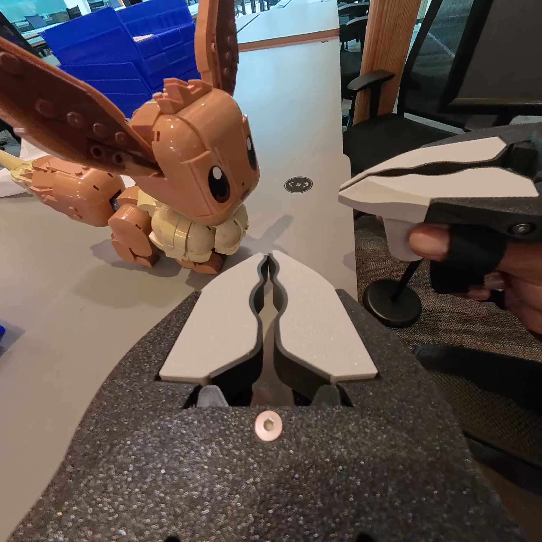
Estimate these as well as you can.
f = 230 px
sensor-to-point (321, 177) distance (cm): 28.7
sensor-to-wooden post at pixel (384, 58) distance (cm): 104.1
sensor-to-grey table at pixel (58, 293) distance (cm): 22.7
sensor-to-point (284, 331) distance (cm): 7.7
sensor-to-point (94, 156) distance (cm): 9.7
